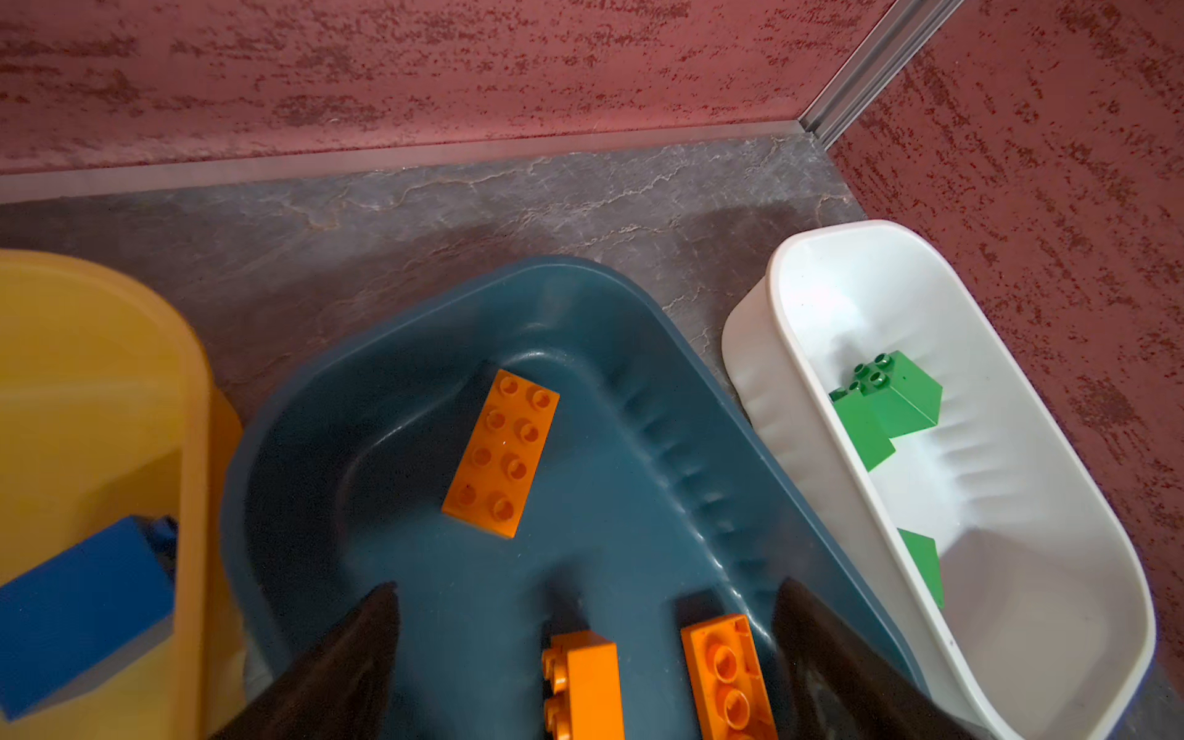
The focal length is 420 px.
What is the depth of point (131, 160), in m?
0.21
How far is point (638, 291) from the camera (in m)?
0.18
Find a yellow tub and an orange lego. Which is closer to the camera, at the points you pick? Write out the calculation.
Yellow tub: at (121, 430), depth ≈ 15.7 cm
Orange lego: at (495, 473), depth ≈ 17.7 cm
Comparison: 15.7 < 17.7
Closer: yellow tub
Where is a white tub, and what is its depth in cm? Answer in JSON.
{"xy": [1033, 653], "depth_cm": 22.0}
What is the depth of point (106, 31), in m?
0.17
